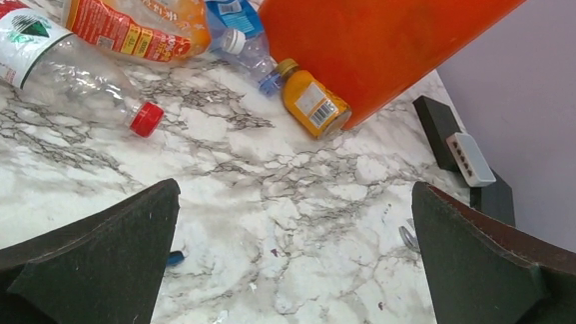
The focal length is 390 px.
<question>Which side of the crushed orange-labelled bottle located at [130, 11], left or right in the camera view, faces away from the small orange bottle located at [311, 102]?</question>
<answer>Left.</answer>
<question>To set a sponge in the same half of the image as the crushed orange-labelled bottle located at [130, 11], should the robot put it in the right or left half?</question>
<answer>Left.</answer>
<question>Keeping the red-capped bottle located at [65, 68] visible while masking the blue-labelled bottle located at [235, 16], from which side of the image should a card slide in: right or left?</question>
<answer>Right.</answer>
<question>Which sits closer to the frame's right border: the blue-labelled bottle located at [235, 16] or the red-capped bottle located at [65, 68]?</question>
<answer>The blue-labelled bottle.</answer>
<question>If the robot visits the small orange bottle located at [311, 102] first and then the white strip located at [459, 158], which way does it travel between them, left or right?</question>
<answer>Right.</answer>
